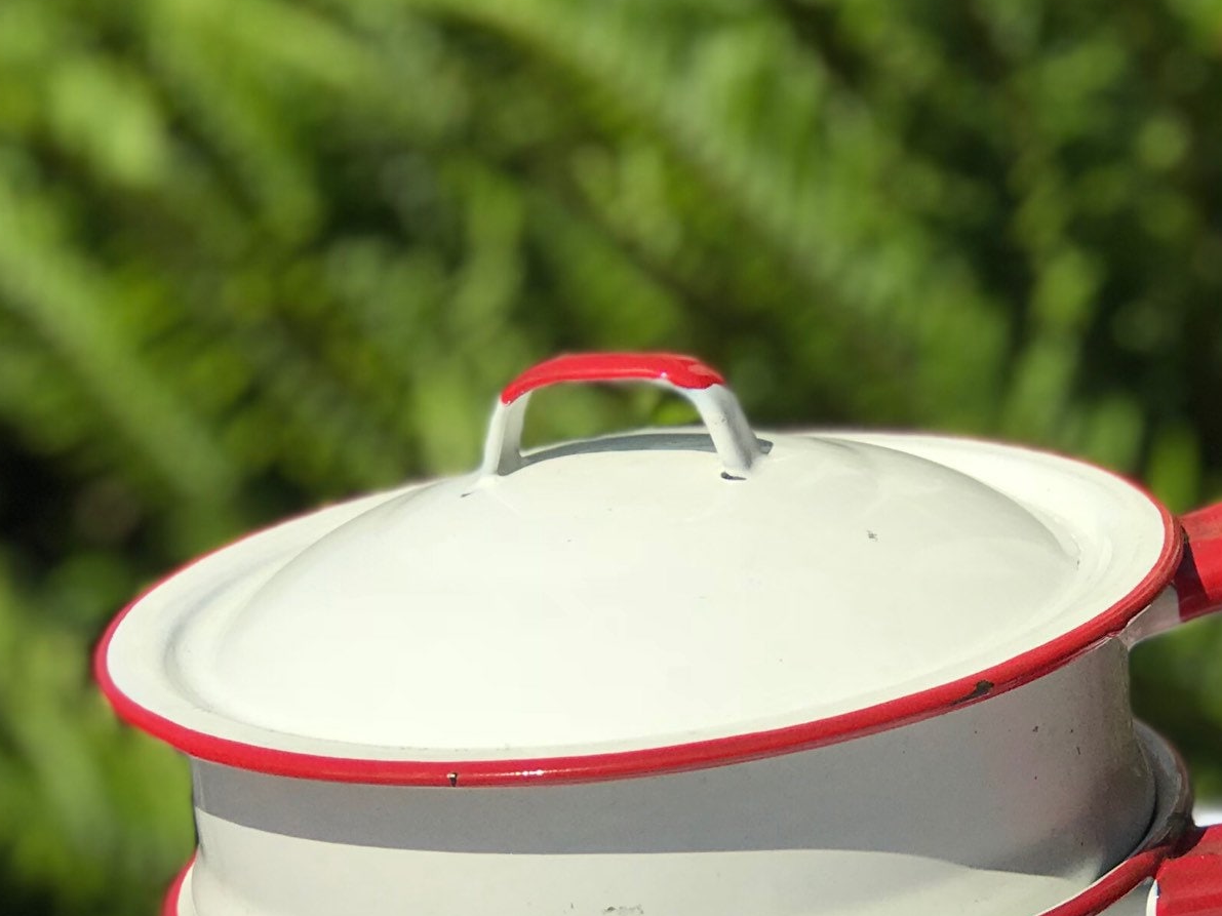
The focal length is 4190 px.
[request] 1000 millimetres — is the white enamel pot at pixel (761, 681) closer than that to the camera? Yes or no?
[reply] yes
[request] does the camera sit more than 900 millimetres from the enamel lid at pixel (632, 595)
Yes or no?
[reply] no
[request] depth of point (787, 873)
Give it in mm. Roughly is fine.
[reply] 653 millimetres
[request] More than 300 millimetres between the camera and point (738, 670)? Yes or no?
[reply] yes
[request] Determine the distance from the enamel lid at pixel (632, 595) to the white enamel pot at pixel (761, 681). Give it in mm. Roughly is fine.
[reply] 28 millimetres
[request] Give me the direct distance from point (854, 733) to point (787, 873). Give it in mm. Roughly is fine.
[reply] 27 millimetres
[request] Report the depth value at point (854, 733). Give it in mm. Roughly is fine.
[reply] 642 millimetres
